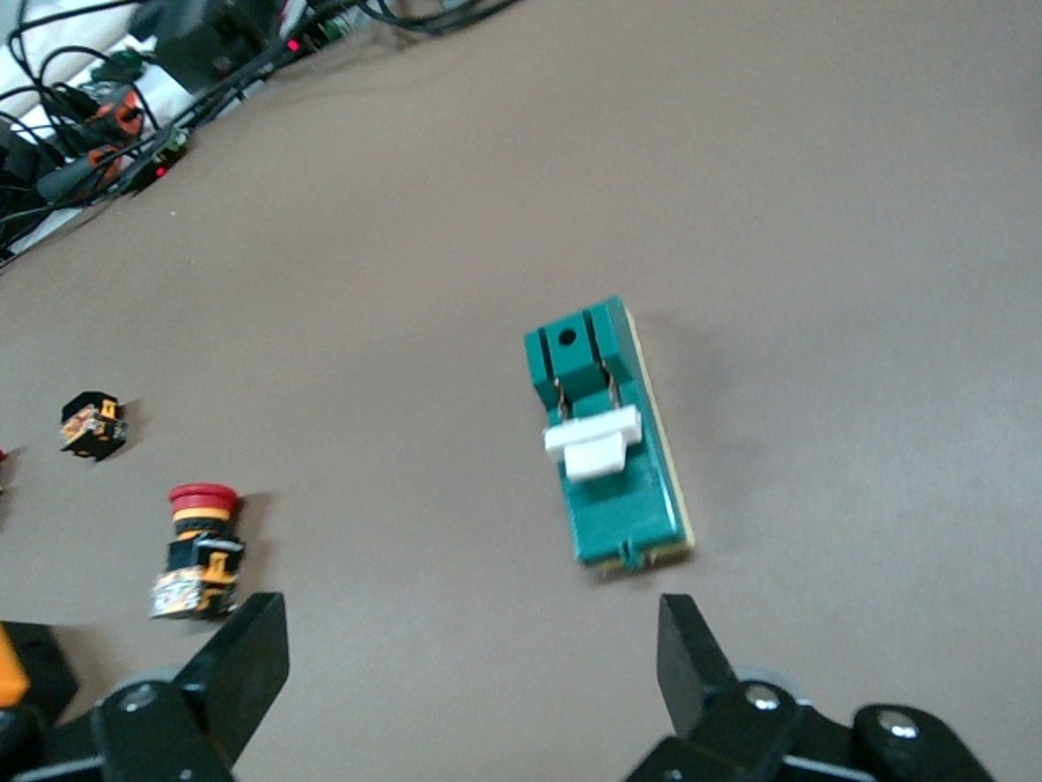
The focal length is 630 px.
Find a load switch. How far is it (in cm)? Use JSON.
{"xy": [606, 442], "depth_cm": 24.3}
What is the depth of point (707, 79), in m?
0.357
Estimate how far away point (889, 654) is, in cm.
21.5
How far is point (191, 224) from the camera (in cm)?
56.8
